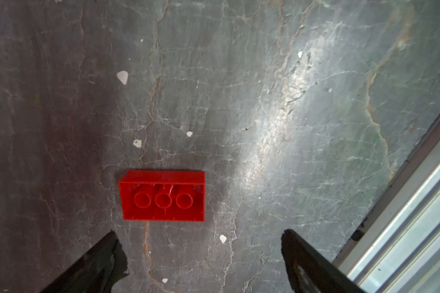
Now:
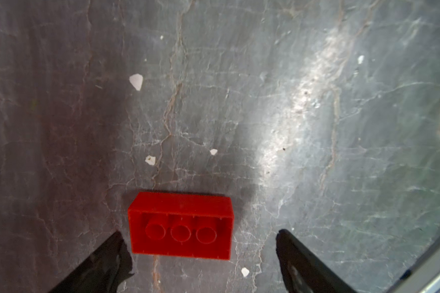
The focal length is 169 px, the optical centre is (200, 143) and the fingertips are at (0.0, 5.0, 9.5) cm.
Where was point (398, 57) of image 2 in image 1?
[328, 52]
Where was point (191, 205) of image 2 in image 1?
[171, 177]
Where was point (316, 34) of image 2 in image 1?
[263, 35]
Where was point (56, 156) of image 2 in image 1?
[56, 143]
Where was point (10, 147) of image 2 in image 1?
[16, 137]
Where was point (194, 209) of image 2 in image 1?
[174, 179]
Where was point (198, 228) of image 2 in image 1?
[177, 195]
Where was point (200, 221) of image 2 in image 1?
[178, 189]
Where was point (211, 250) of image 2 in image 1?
[189, 213]
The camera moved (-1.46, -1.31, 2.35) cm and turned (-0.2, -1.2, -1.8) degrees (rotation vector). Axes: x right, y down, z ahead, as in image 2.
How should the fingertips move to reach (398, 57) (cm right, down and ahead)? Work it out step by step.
Same point in image 1: (328, 52)
Lens distortion: small
Corrected for the turn = (328, 52) rotated by (0.2, 1.2, 1.8) degrees = (337, 54)
Parallax in x = 337 - 398 = -61 px
Pixels from centre = 337 - 200 = 137 px
Depth = (focal length * move right - pixels from centre * move ahead) / parallax = (169 * (-1.46) - 137 * 2.35) / (-61) = (-246.74 - 321.95) / (-61) = -568.69 / (-61) = 9.3 cm
Right of the camera ≈ 10.9 cm
Down from the camera ≈ -4.5 cm
From the fingertips = (right, down, depth) - fingertips = (10.9, -4.5, 9.3) - (0.0, 5.0, 9.5) = (10.9, -9.5, -0.2) cm
Between the fingers? no
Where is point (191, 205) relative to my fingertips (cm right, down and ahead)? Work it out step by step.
Same point in image 1: (171, 177)
Lens distortion: small
Corrected for the turn = (171, 177) rotated by (0.2, 1.2, 1.8) degrees = (174, 175)
Parallax in y = 175 - 205 = -30 px
Pixels from centre = 175 - 143 = 32 px
Depth = (focal length * move down - pixels from centre * move ahead) / parallax = (169 * (-1.31) - 32 * 2.35) / (-30) = (-221.39 - 75.2) / (-30) = -296.59 / (-30) = 9.9 cm
Right of the camera ≈ -0.5 cm
Down from the camera ≈ 3.4 cm
From the fingertips = (right, down, depth) - fingertips = (-0.5, 3.4, 9.9) - (0.0, 5.0, 9.5) = (-0.5, -1.6, 0.4) cm
Between the fingers? maybe
